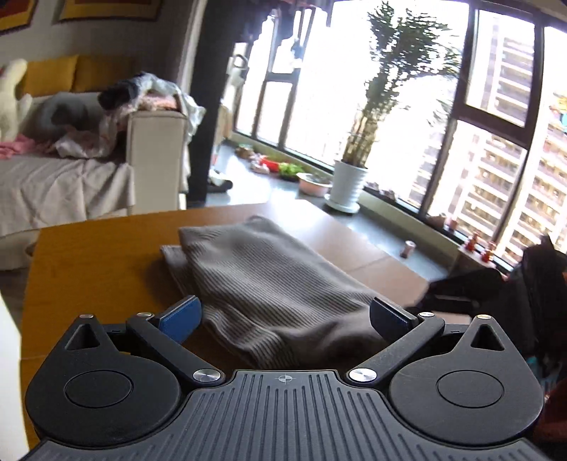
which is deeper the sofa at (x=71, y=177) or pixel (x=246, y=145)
pixel (x=246, y=145)
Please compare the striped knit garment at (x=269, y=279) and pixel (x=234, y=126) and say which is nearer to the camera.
the striped knit garment at (x=269, y=279)
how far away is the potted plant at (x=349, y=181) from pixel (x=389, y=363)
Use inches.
82.3 inches
